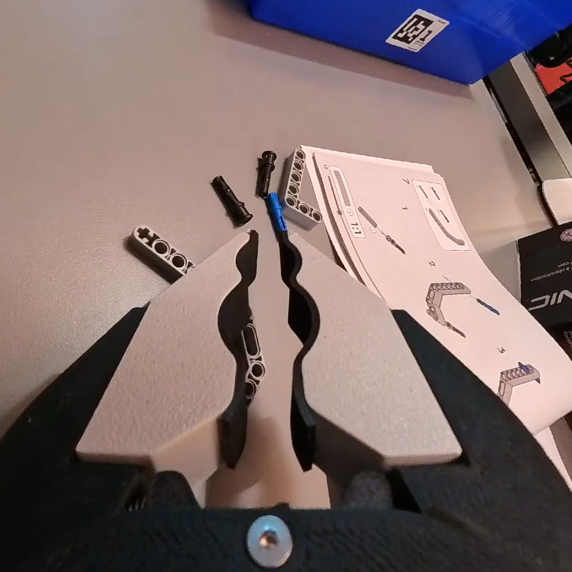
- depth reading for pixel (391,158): 277 mm.
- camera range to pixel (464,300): 248 mm.
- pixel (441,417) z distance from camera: 72 mm.
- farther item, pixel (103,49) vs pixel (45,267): Pixel (103,49).
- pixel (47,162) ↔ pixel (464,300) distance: 233 mm.
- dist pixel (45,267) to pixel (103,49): 110 mm.
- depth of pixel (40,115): 146 mm.
